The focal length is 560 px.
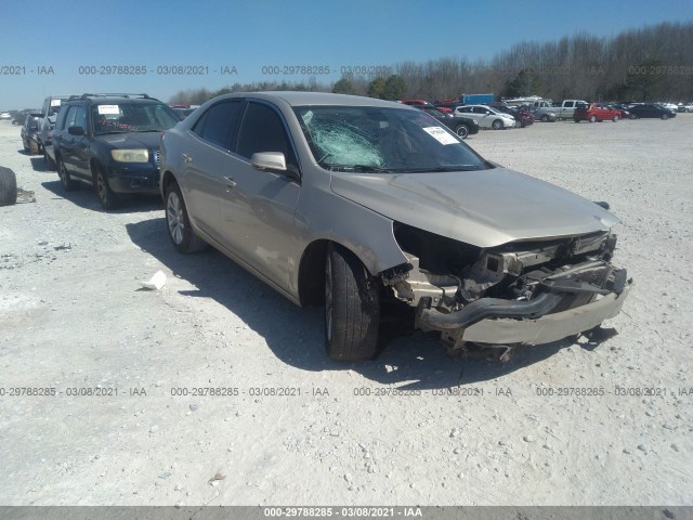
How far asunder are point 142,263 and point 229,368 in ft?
8.98

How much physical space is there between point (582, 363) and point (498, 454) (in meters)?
1.23

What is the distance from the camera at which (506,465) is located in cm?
279

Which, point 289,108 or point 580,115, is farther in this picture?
point 580,115

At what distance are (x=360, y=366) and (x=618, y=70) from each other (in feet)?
285

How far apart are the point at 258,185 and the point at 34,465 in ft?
7.72

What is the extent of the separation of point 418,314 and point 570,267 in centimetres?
103

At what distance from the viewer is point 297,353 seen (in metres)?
3.93

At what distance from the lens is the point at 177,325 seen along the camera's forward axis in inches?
173

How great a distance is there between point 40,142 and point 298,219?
16.4m

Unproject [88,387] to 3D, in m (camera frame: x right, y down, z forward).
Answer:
(-1.63, 0.80, 3.52)

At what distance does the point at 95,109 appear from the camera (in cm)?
920

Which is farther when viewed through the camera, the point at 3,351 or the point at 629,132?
the point at 629,132

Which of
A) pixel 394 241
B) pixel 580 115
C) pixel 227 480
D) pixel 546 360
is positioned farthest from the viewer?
pixel 580 115

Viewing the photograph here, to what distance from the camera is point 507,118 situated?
124 ft

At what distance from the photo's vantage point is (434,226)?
319 cm

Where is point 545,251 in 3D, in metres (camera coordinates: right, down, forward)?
(1.19, -0.05, 3.35)

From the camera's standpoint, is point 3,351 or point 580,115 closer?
point 3,351

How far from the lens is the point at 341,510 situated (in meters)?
2.51

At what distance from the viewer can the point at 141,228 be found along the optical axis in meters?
7.56

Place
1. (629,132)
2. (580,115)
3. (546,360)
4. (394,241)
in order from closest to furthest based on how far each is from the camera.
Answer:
(394,241) < (546,360) < (629,132) < (580,115)

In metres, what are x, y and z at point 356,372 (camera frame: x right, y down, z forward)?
(0.07, 0.74, 3.69)

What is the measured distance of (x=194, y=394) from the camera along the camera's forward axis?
344 cm
